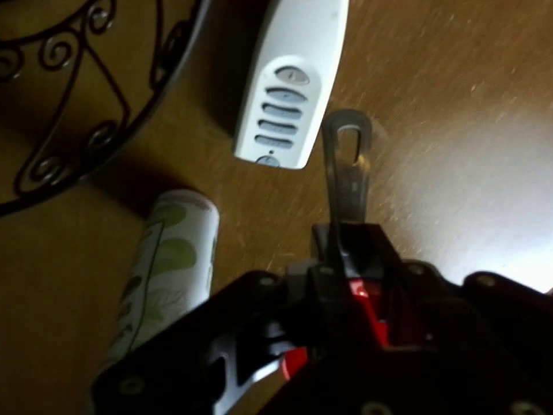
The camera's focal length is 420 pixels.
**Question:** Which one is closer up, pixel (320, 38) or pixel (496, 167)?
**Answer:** Pixel (320, 38), by the look of it.

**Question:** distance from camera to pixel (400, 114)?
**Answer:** 27 cm, roughly.

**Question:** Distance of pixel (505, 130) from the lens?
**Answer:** Estimated at 28 cm.

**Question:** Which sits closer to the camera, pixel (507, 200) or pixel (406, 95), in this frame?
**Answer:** Pixel (406, 95).

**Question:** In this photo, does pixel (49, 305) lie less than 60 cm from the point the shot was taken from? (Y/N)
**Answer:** Y

